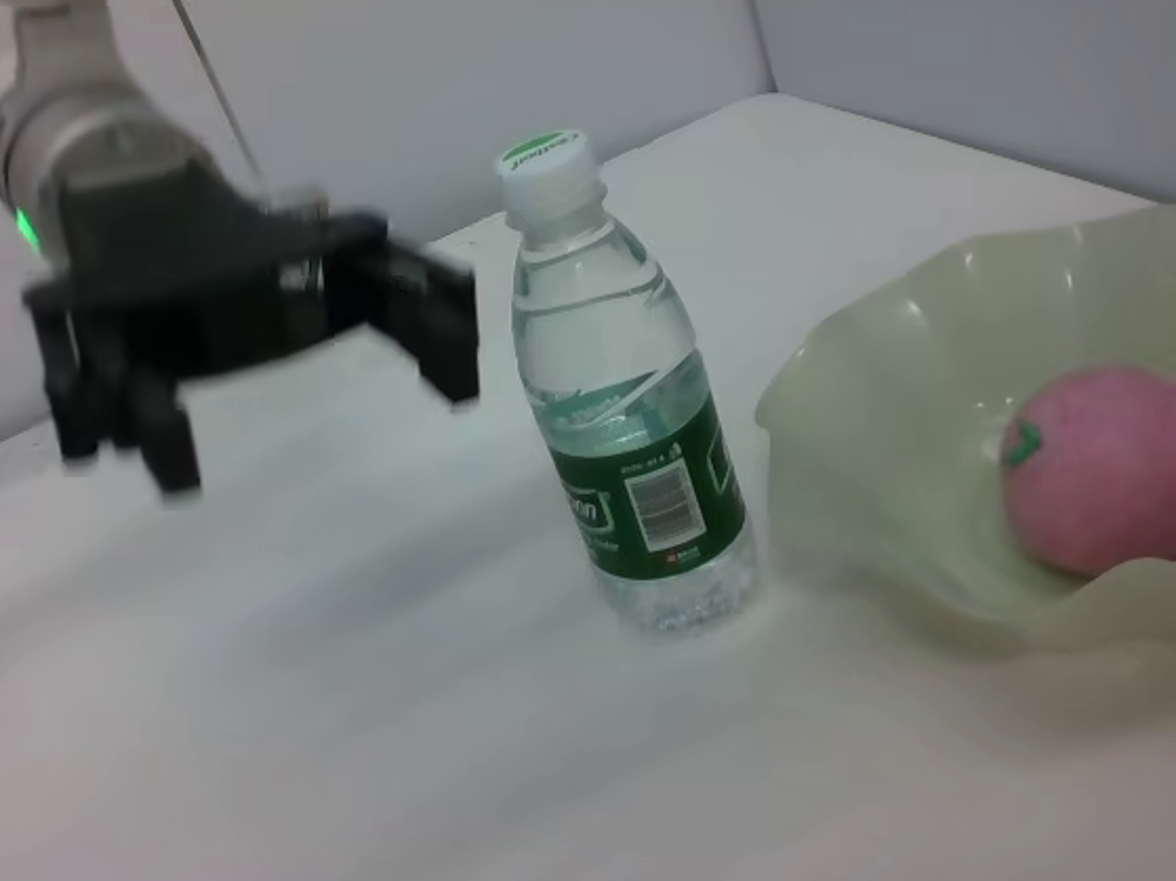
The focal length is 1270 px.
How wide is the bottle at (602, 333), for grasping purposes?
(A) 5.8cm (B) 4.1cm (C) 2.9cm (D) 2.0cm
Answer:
A
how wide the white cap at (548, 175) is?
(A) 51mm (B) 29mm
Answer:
B
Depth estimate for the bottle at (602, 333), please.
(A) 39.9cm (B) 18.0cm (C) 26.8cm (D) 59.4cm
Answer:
A
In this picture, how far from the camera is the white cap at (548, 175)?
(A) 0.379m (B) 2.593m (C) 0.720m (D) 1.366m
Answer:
A
